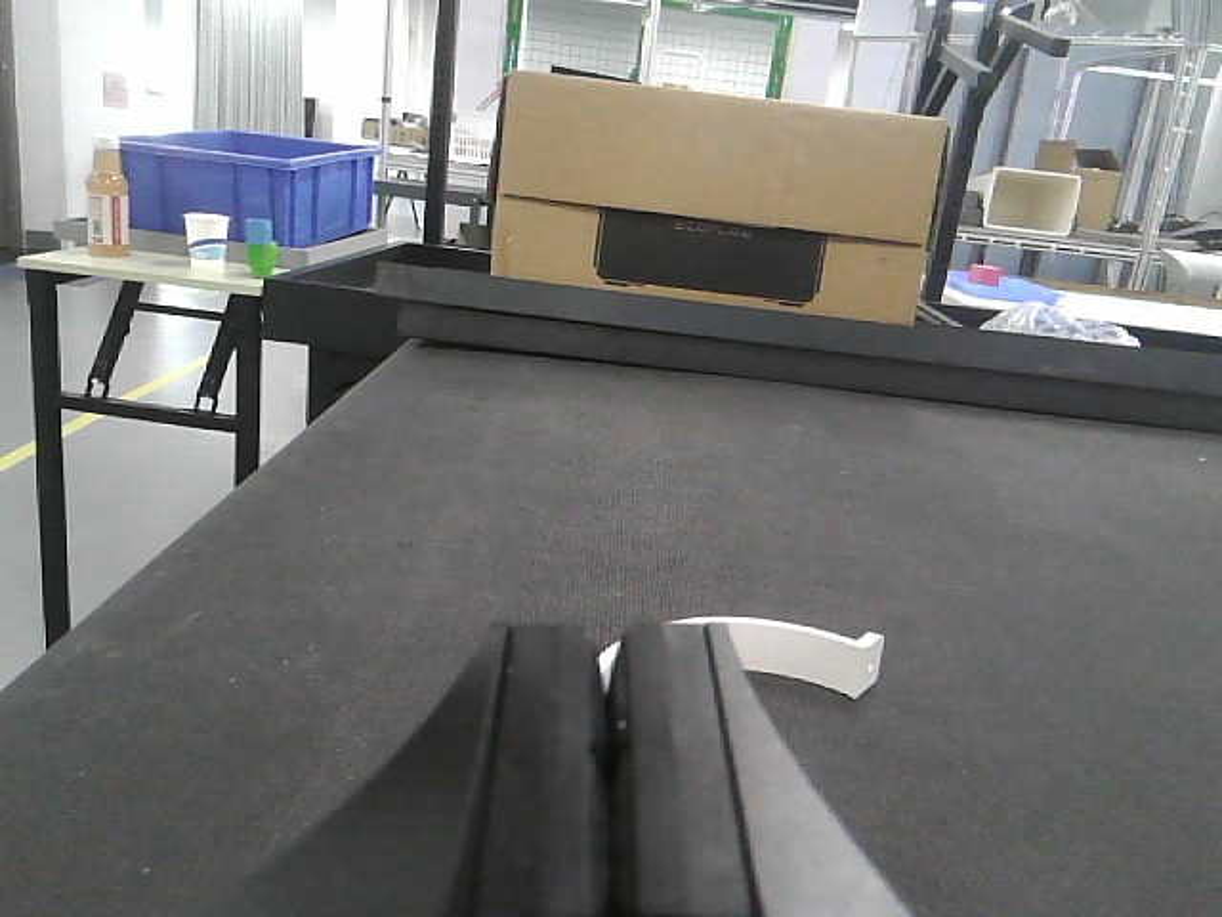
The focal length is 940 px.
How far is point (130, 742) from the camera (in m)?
0.346
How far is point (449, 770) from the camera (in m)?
0.084
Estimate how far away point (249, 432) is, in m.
1.486
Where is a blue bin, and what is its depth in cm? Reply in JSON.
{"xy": [312, 186], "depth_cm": 158.6}
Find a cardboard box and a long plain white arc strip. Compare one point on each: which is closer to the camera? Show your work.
Cardboard box: pixel (642, 190), depth ≈ 96.2 cm
Long plain white arc strip: pixel (829, 660), depth ≈ 42.4 cm
Comparison: 42.4 < 96.2
Closer to the camera: long plain white arc strip
